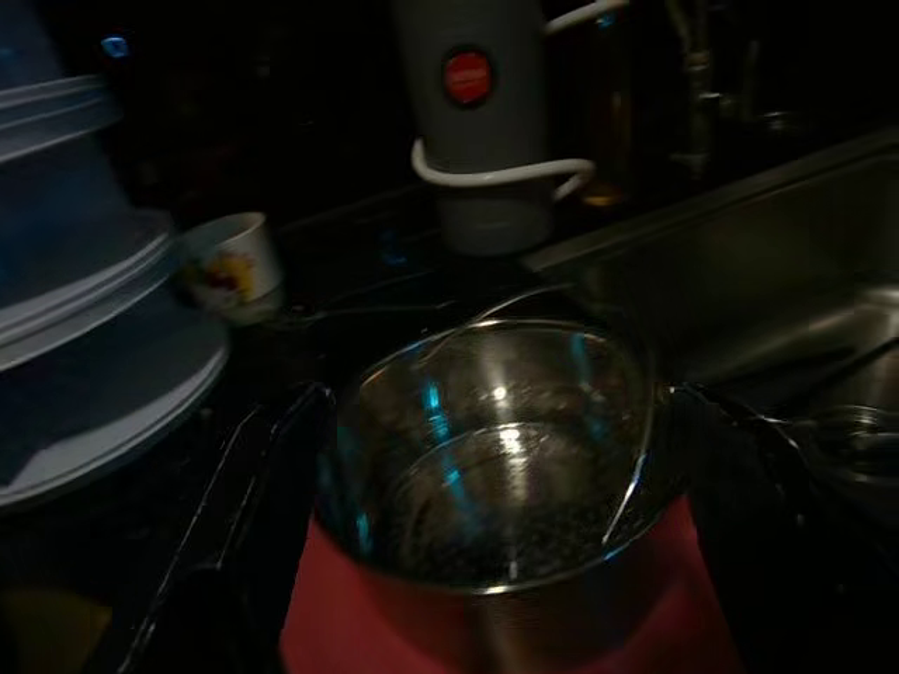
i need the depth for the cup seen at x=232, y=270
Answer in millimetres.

around 489 millimetres

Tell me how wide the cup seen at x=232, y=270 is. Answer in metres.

around 0.077 metres

